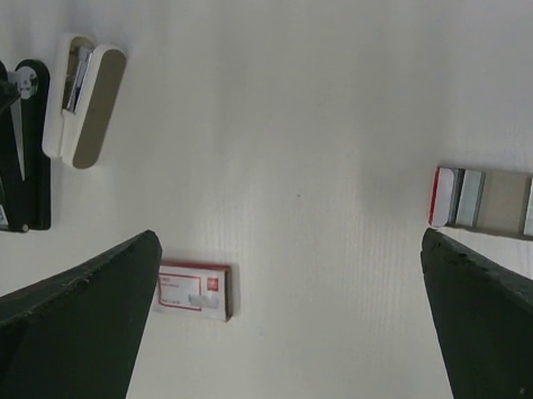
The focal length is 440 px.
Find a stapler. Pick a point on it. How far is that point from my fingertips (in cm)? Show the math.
Where the fingertips would meet: pixel (290, 240), depth ≈ 14.9 cm
Stapler: pixel (88, 74), depth ≈ 33.8 cm
Ahead = object depth - fingertip depth = 33.8 - 14.9 = 18.9 cm
Right of the fingertips ≈ -16.1 cm
Down from the fingertips ≈ -10.2 cm
Straight-line distance = √(ahead² + right² + down²) = √(18.9² + (-16.1)² + (-10.2)²) = 26.8 cm
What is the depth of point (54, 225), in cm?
39.7
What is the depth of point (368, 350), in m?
0.31
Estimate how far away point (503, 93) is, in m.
0.27
